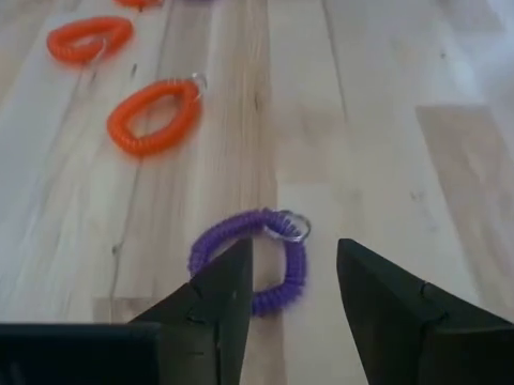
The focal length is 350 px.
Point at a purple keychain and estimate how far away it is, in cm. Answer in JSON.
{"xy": [278, 224], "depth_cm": 17.7}
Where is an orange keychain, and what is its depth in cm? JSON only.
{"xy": [109, 28], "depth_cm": 26.4}
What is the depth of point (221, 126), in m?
0.216
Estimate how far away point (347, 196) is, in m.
0.188
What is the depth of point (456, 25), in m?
0.269
